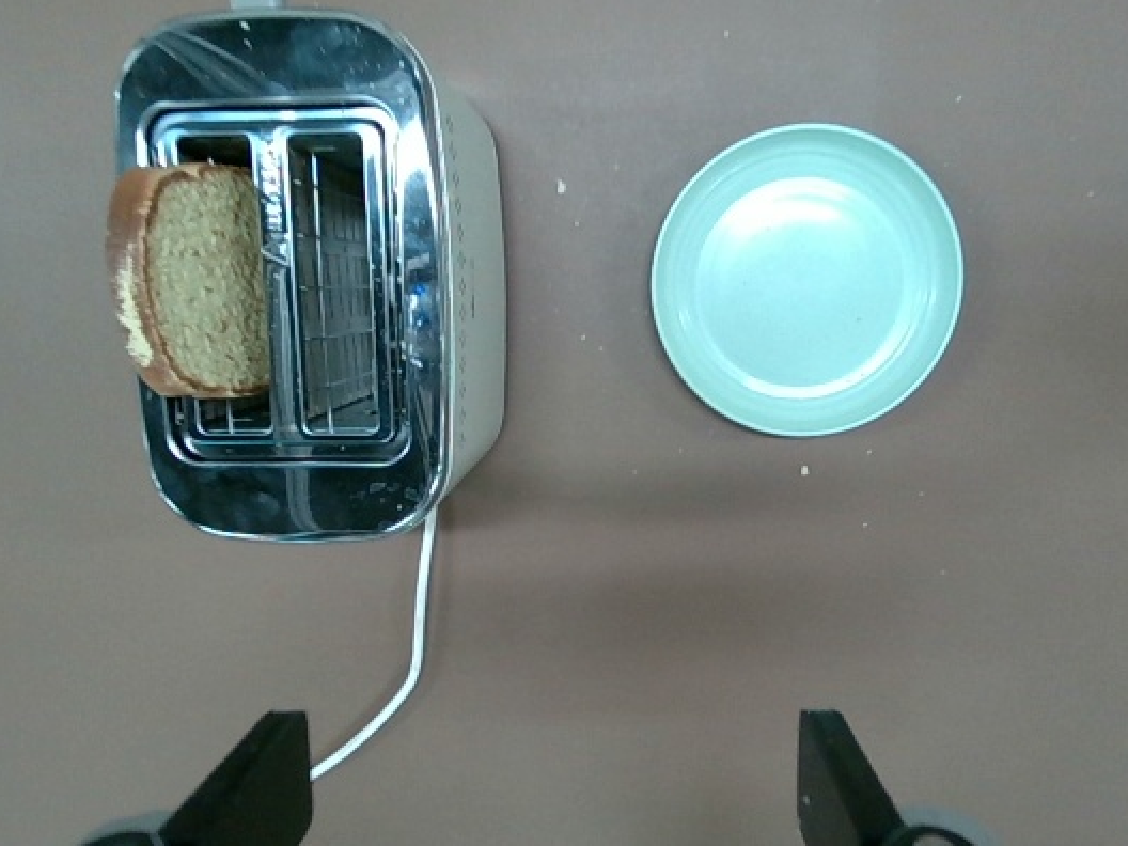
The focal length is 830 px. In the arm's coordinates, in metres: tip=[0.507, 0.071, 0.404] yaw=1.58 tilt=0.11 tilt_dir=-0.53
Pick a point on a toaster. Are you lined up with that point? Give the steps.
Toaster: pixel (372, 161)
Where the gripper would land: (627, 397)
Offset right in the picture ≈ -0.106 m
Offset up in the picture ≈ 0.139 m
Picture right, in the arm's axes = (cos(yaw), sin(yaw)) = (cos(1.58), sin(1.58)) = (-0.009, 1.000)
Picture up, in the arm's axes = (-sin(yaw), cos(yaw)) = (-1.000, -0.009)
Move = offset right · picture right + offset up · picture up = -0.106 · (-0.009, 1.000) + 0.139 · (-1.000, -0.009) = (-0.138, -0.107) m
Goal = tip + move = (0.507, 0.071) + (-0.138, -0.107) = (0.369, -0.036) m
Length of the move = √((-0.138)² + (-0.107)²) = 0.175 m
Lined up (within 0.02 m)? 0.175 ≥ 0.02, so no
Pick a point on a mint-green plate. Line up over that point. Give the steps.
Mint-green plate: pixel (808, 257)
Where the gripper would land: (627, 397)
Offset right in the picture ≈ 0.121 m
Offset up in the picture ≈ 0.092 m
Picture right, in the arm's axes = (cos(yaw), sin(yaw)) = (cos(1.58), sin(1.58)) = (-0.009, 1.000)
Picture up, in the arm's axes = (-sin(yaw), cos(yaw)) = (-1.000, -0.009)
Move = offset right · picture right + offset up · picture up = 0.121 · (-0.009, 1.000) + 0.092 · (-1.000, -0.009) = (-0.093, 0.120) m
Goal = tip + move = (0.507, 0.071) + (-0.093, 0.120) = (0.414, 0.191) m
Length of the move = √((-0.093)² + 0.120²) = 0.152 m
Lined up before the move (within 0.02 m)? 0.152 ≥ 0.02, so no
